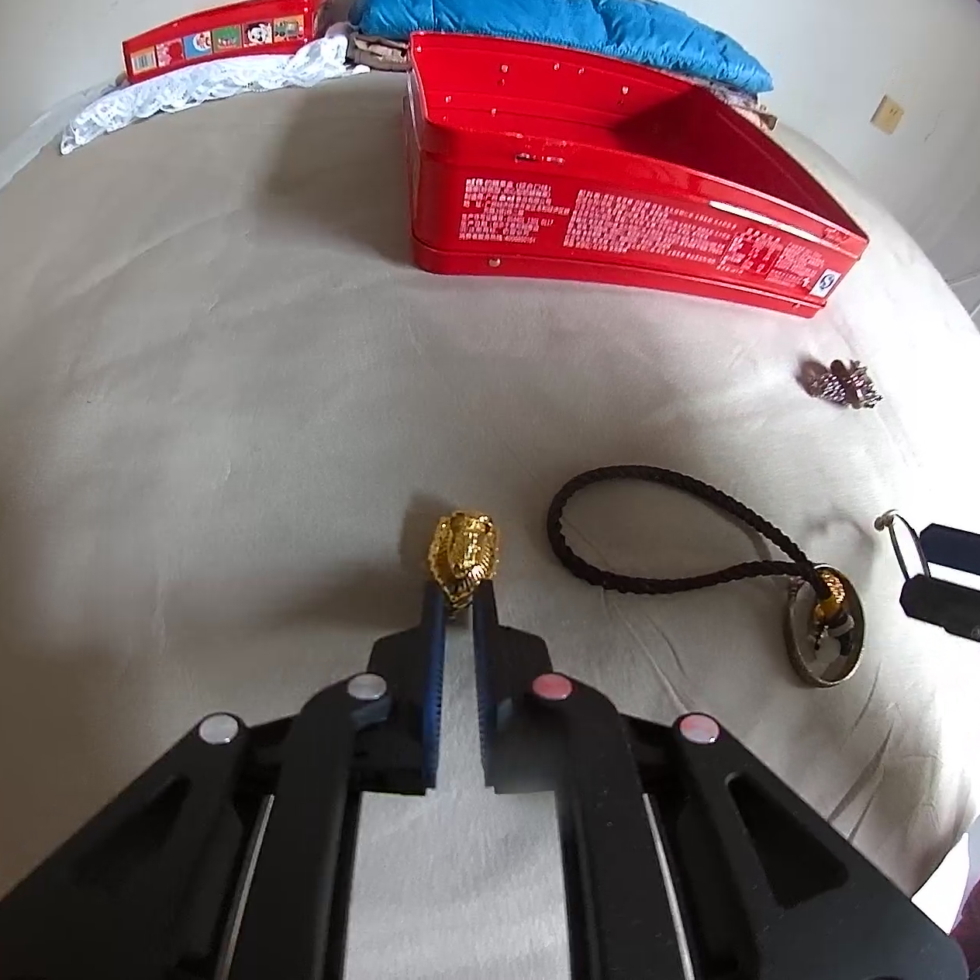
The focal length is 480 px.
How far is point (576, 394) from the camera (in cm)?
16.7
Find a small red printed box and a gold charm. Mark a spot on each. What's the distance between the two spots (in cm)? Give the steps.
Small red printed box: at (547, 159), depth: about 14.0 cm
Gold charm: at (461, 547), depth: about 12.8 cm
Offset in the image plane: about 13.7 cm
Depth offset = 14.0 - 12.8 = 1.2 cm
Straight-line distance = sqrt(offset in the image plane^2 + depth offset^2) = sqrt(13.7^2 + 1.2^2) = 13.8 cm
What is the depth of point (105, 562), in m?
0.120
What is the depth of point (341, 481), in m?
0.142
